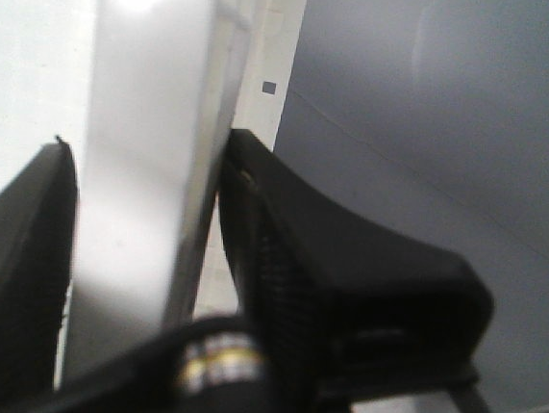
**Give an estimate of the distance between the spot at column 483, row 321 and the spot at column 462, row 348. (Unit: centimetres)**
0.5 centimetres

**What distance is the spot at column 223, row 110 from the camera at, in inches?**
4.0 inches

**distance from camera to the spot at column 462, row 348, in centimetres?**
6.6 centimetres

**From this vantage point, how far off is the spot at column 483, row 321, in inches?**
2.5 inches

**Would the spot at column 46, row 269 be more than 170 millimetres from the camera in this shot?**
no

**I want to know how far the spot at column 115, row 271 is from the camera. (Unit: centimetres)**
9.2 centimetres

